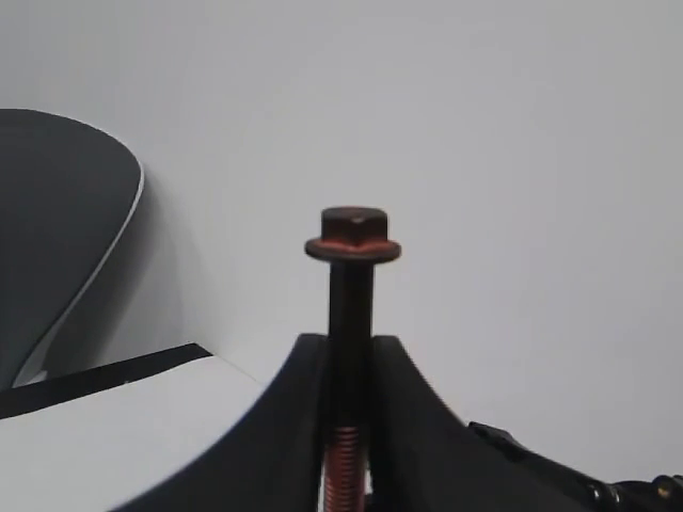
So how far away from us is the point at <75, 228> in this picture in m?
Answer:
0.825 metres.
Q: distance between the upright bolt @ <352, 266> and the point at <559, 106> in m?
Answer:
0.496 metres.
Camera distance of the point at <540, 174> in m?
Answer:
0.547 metres.
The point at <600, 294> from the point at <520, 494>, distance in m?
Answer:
0.520 metres.
